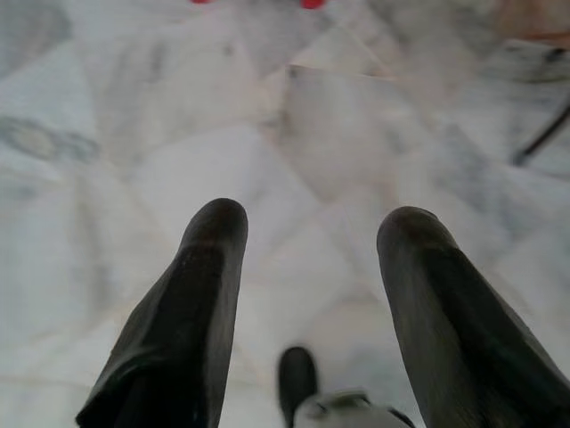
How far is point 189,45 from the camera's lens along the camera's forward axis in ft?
2.836

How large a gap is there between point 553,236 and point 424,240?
85.7 centimetres

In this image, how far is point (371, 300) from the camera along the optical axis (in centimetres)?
67.0

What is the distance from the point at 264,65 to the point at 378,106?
0.279 meters

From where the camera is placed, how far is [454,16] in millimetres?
870

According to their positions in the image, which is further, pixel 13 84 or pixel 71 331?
pixel 13 84

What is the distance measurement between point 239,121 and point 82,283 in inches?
18.12

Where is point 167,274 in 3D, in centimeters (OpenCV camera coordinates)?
(-2.3, 1.1, 6.9)

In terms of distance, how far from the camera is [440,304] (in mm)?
66

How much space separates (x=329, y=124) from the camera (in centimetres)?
80.6

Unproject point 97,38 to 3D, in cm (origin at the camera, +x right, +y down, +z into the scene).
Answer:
(-46.4, -43.3, 87.9)

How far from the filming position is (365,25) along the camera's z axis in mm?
869

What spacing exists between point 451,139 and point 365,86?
22.5cm

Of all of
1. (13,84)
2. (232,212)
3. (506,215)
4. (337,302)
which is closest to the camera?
(232,212)

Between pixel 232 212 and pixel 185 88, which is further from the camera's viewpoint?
pixel 185 88

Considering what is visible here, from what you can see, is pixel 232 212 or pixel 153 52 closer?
pixel 232 212

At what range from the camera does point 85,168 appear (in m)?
0.785

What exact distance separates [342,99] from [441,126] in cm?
22.7

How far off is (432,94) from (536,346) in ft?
2.831

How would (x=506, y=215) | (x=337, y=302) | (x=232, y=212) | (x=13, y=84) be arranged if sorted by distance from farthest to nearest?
(x=13, y=84) → (x=506, y=215) → (x=337, y=302) → (x=232, y=212)

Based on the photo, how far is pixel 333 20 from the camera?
2.873ft

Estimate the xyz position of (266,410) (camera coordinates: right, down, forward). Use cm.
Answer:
(-3.6, 33.2, 62.0)

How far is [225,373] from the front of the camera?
3.08 inches
